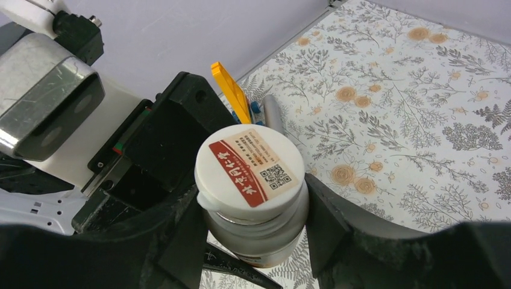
If the robot picked up the floral cloth at pixel (389,84), which horizontal direction would it need to carry it to reach the pill bottle?
left
Would carrying the white cap at pixel (222,198) to the floral cloth at pixel (389,84) move it farther from the camera or closer to the camera?
farther
Left or right: which way does the white cap at pixel (222,198) travel to reach the floral cloth at pixel (389,84) in this shot?
right
Compared with the floral cloth at pixel (389,84), is the pill bottle down or up in the picture?
down
in terms of distance from the camera, is the pill bottle farther or closer than the floral cloth at pixel (389,84)?
closer
